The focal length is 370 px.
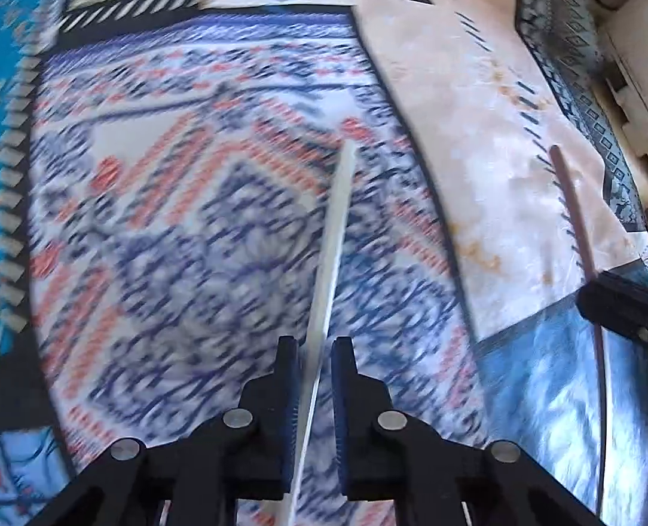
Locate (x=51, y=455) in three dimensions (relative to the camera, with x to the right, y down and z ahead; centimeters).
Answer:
(-9.9, 7.1, 9.3)

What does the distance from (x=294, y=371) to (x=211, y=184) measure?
77 millimetres

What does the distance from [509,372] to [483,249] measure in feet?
0.20

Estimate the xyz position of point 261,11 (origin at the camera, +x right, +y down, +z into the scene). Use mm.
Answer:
(-32, -133, 159)

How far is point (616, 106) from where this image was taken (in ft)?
0.81

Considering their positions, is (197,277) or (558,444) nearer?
(197,277)

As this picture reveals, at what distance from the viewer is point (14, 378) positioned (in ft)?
0.31

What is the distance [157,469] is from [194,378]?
0.05m

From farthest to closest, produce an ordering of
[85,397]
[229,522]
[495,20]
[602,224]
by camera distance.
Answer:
[495,20]
[602,224]
[85,397]
[229,522]

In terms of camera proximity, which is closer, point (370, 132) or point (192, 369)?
point (192, 369)

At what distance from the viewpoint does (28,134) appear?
0.11 metres

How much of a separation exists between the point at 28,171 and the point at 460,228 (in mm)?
191

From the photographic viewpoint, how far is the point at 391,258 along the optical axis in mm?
146

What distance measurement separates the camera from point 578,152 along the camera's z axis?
7.86 inches

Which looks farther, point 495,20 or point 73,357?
point 495,20

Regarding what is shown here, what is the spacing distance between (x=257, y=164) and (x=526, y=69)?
0.726 feet

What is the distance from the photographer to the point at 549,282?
170 millimetres

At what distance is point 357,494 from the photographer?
6.6cm

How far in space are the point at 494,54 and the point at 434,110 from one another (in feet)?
0.34

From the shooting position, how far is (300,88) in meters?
0.15

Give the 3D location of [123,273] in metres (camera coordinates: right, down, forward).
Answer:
(-0.071, 0.004, 0.117)

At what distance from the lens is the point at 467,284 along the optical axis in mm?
154

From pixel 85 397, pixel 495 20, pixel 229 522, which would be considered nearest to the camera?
pixel 229 522
